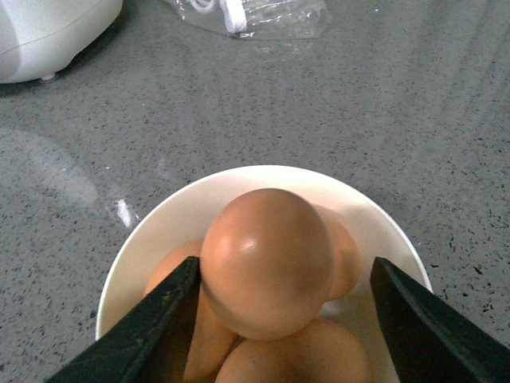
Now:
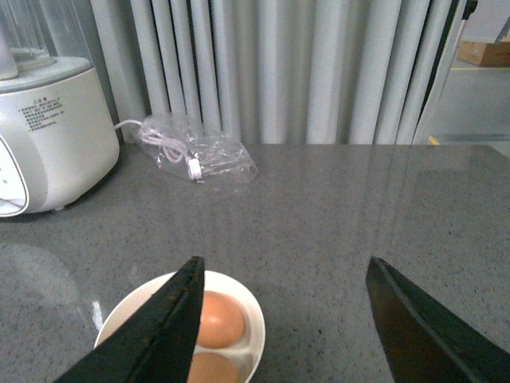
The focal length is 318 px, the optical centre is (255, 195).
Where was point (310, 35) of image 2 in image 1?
out of view
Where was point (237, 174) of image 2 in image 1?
[300, 22]
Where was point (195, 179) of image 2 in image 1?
[237, 33]
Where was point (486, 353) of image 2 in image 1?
on the gripper
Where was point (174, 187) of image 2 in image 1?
[207, 45]
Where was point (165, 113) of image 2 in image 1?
out of view
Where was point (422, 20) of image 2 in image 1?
out of view
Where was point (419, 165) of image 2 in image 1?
out of view
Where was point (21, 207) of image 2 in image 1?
out of view
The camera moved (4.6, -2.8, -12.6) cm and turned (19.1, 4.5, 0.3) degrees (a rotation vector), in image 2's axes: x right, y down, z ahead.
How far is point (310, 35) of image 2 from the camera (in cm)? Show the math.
Same point in image 1: out of view, so can't triangulate
Estimated depth ≈ 53.7 cm
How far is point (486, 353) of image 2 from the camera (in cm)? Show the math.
Same point in image 1: it moves with the camera, so can't triangulate
Estimated depth ≈ 6.2 cm
